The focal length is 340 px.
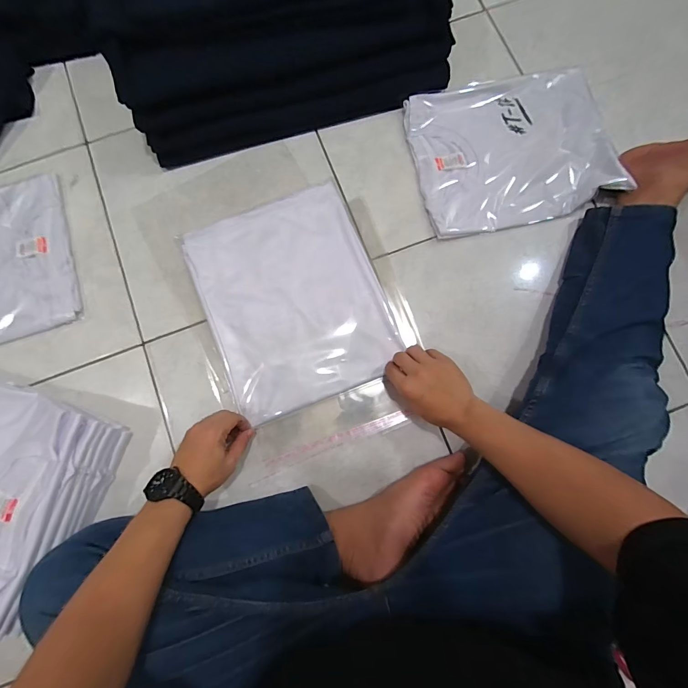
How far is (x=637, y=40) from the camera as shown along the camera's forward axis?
2.052 feet

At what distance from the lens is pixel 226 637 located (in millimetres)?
360

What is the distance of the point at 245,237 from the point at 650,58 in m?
0.80

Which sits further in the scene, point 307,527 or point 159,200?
point 159,200

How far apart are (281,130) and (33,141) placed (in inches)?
17.70

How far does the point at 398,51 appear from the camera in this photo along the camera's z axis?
21.82 inches

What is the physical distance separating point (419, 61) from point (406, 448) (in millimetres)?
628

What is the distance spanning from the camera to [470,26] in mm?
631

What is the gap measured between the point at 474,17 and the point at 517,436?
0.76 metres

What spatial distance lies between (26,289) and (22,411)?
209 millimetres

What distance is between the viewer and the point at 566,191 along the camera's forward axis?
571mm

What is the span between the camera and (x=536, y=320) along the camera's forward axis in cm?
55.1

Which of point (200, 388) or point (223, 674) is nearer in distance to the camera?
point (223, 674)

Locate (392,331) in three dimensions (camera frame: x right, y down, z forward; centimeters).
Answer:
(7.8, -1.9, 54.9)

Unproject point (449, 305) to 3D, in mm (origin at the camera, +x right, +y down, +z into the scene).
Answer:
(174, -64, 563)

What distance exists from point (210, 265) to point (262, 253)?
3.45 inches

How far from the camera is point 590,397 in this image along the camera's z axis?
41.5cm

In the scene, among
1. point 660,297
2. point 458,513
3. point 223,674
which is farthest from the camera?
point 660,297

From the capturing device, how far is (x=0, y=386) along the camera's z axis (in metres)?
0.49

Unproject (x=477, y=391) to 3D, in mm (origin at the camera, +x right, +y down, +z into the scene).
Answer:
(208, 74, 532)

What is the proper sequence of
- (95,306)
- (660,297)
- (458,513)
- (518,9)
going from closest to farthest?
(458,513)
(660,297)
(95,306)
(518,9)

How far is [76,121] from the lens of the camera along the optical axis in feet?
2.04

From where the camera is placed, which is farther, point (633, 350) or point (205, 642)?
point (633, 350)
